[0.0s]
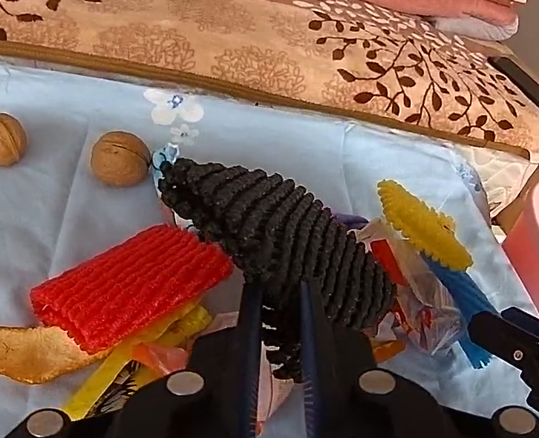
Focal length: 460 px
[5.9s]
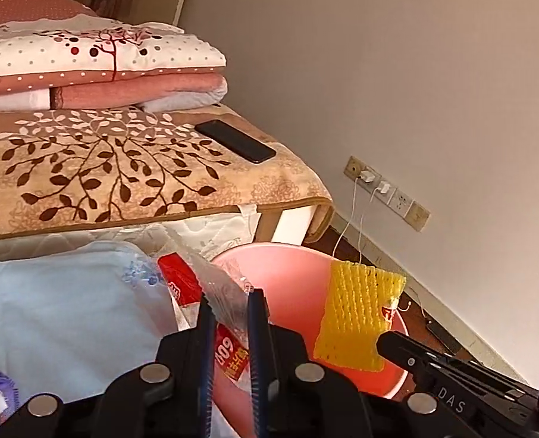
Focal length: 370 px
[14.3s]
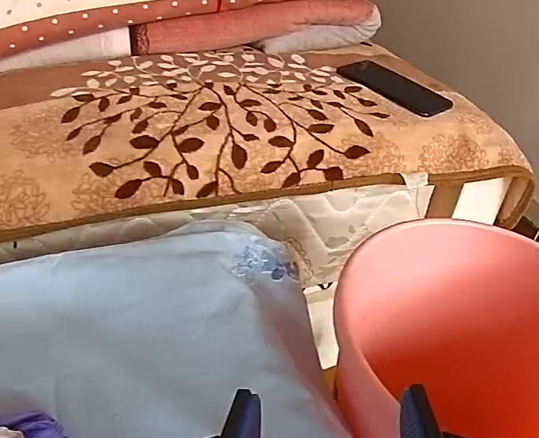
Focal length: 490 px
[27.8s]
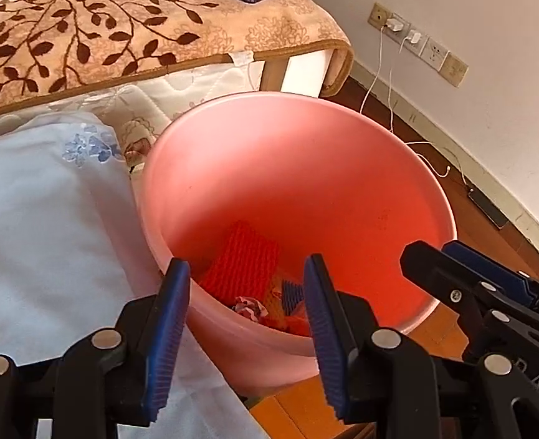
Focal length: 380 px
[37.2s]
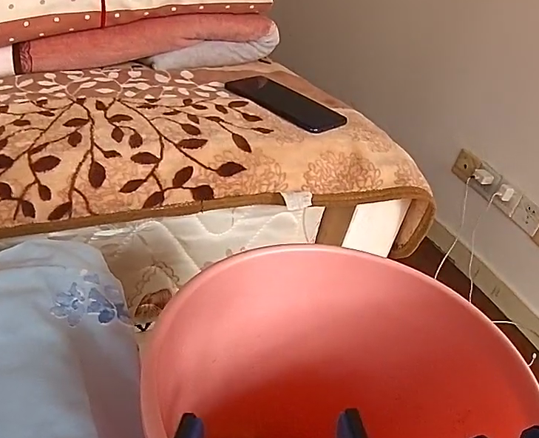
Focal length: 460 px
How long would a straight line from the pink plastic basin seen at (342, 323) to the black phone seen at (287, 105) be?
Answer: 12.7 inches
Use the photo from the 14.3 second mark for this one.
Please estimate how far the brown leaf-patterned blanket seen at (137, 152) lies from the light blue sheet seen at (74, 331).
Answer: 8.2 inches
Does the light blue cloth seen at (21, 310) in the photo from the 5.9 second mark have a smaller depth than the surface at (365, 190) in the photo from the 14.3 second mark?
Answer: yes
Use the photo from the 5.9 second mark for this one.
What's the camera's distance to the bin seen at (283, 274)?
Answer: 17.0 inches
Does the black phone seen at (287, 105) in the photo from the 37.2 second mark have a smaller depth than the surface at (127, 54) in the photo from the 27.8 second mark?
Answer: no
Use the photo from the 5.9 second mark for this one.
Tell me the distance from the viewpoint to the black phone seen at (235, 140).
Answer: 26.4 inches
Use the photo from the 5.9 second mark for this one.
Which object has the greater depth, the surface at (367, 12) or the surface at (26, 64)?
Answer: the surface at (367, 12)
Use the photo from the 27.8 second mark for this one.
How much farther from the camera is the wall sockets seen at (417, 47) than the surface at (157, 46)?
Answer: 30.2 inches
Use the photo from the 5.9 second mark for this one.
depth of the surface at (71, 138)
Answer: 19.3 inches
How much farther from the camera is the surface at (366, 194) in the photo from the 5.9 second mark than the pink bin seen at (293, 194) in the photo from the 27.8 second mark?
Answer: 43.2 inches
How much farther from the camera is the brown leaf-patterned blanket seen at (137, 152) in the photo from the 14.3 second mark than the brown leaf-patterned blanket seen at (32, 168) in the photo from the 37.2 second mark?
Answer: 3.2 inches
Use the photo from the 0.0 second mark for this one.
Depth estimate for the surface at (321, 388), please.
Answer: 3.3 inches
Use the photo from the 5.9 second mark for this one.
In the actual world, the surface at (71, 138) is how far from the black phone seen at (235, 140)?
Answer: 11.8 inches
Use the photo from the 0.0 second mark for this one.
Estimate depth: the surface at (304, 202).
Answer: 6.5 inches
